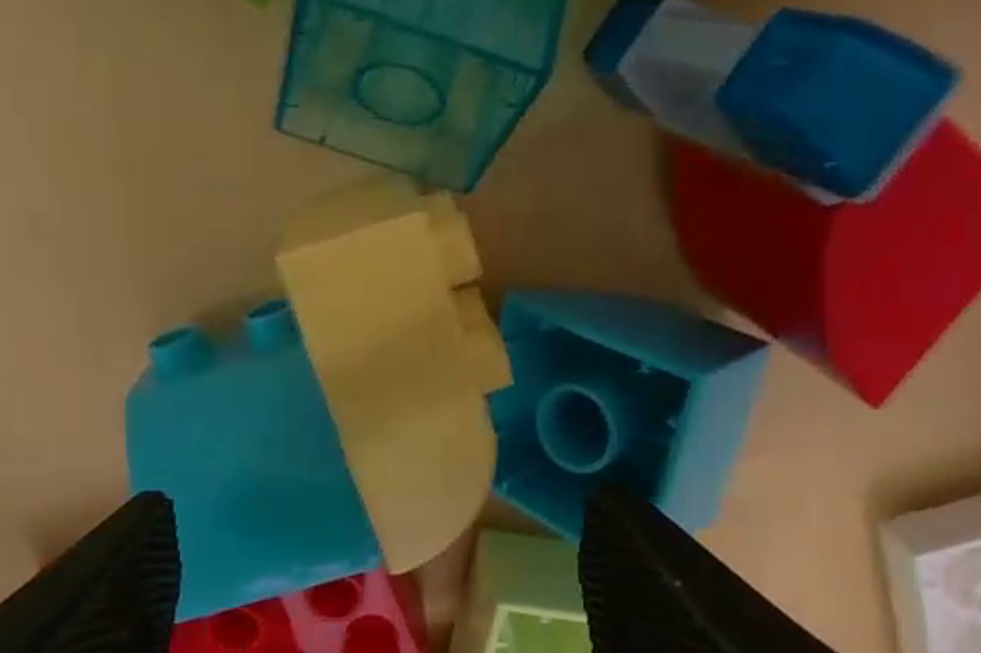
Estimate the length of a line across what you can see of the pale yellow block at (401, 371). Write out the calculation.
True span ~ 2.6 cm
Endpoints: (327, 399), (500, 335)
Span in the image = sqrt((500 - 327)**2 + (399 - 335)**2) = 184 px
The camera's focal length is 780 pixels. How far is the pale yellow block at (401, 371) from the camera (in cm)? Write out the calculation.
Distance = focal length * true span / span in the image = 780 * 2.6 / 184 = 11.0 cm
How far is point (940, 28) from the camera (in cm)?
12.1
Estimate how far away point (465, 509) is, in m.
0.105
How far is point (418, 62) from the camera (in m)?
0.100
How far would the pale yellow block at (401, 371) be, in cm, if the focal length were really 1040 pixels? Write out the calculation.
Distance = focal length * true span / span in the image = 1040 * 2.6 / 184 = 14.7 cm
